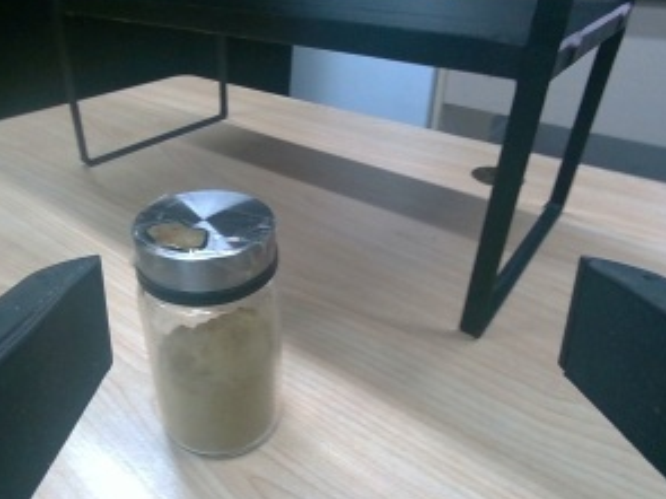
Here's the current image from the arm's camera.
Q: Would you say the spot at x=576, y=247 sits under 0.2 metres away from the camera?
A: No.
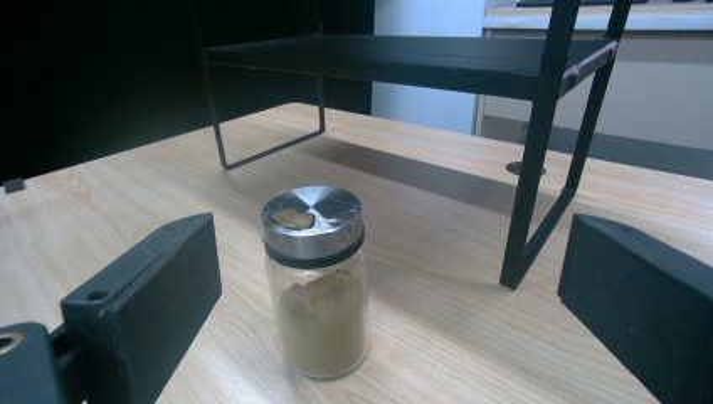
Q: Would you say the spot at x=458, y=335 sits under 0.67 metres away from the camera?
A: Yes.
